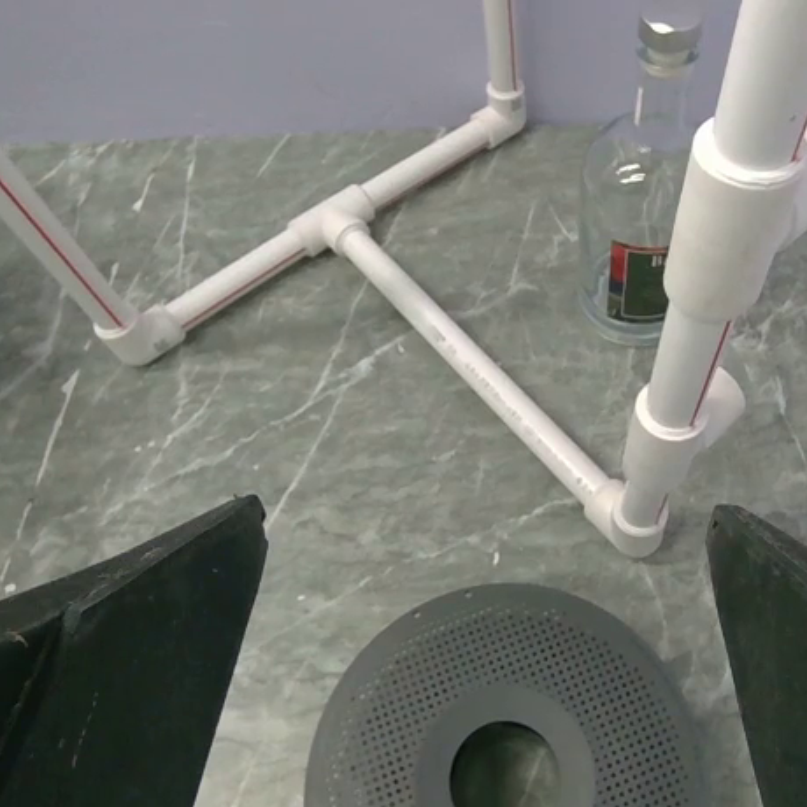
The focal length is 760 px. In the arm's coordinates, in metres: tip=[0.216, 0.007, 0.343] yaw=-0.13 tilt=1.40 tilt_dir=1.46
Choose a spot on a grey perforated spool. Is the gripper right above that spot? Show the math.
Grey perforated spool: pixel (506, 653)
Where the gripper would land: (545, 725)
Offset right in the image ≈ -0.020 m
Offset up in the image ≈ 0.036 m
Image right, in the arm's axes = (cos(yaw), sin(yaw)) = (cos(-0.13), sin(-0.13)) = (0.992, -0.130)
Image up, in the arm's axes = (-sin(yaw), cos(yaw)) = (0.130, 0.992)
Move = offset right * image right + offset up * image up = -0.020 * (0.992, -0.130) + 0.036 * (0.130, 0.992) = (-0.015, 0.038) m
Goal = tip + move = (0.216, 0.007) + (-0.015, 0.038) = (0.201, 0.045) m
Distance to move = sqrt((-0.015)^2 + 0.038^2) = 0.041 m
Lined up (within 0.02 m)? 0.041 >= 0.02, so no
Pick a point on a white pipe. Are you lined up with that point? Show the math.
White pipe: pixel (495, 386)
Where the gripper would land: (545, 725)
Offset right in the image ≈ -0.033 m
Offset up in the image ≈ 0.230 m
Image right, in the arm's axes = (cos(yaw), sin(yaw)) = (cos(-0.13), sin(-0.13)) = (0.992, -0.130)
Image up, in the arm's axes = (-sin(yaw), cos(yaw)) = (0.130, 0.992)
Move = offset right * image right + offset up * image up = -0.033 * (0.992, -0.130) + 0.230 * (0.130, 0.992) = (-0.003, 0.232) m
Goal = tip + move = (0.216, 0.007) + (-0.003, 0.232) = (0.213, 0.239) m
Distance to move = sqrt((-0.003)^2 + 0.232^2) = 0.232 m
Lined up (within 0.02 m)? 0.232 >= 0.02, so no
